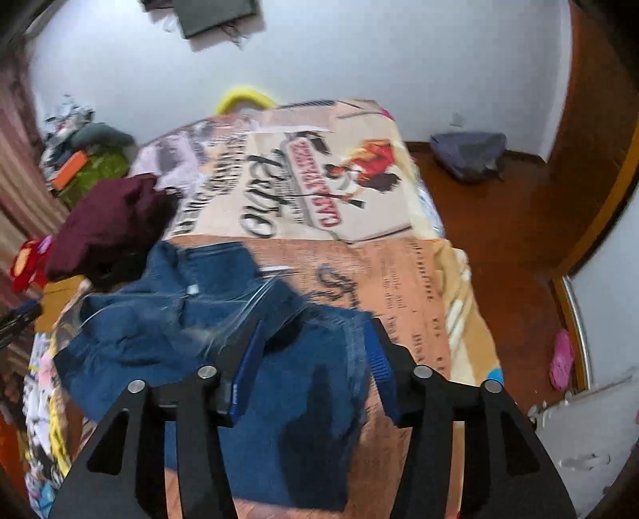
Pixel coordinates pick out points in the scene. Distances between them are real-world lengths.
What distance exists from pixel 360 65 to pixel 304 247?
1.182 m

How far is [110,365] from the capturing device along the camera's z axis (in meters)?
0.203

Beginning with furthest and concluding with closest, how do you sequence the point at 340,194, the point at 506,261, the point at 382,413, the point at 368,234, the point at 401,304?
the point at 506,261
the point at 340,194
the point at 368,234
the point at 401,304
the point at 382,413

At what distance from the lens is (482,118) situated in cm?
106.9

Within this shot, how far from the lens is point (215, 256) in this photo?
1.022 ft

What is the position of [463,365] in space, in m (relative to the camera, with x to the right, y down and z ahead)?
(0.169, 0.112, 0.220)

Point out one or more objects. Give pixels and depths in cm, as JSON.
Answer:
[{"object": "grey bag", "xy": [467, 156], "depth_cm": 100.0}]

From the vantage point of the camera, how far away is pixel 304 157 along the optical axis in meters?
0.512

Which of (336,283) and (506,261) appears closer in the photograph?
(336,283)

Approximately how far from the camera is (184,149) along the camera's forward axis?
56.6 cm

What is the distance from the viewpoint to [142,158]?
555 millimetres

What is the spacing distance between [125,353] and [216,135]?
59.6cm

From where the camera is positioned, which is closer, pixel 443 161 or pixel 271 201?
pixel 271 201

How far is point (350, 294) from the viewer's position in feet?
0.949

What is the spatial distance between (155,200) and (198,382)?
41.6cm

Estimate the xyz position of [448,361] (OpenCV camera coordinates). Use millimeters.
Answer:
(144, 103, 217)

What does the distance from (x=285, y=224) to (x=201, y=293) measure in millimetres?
172

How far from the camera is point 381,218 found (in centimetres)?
41.5
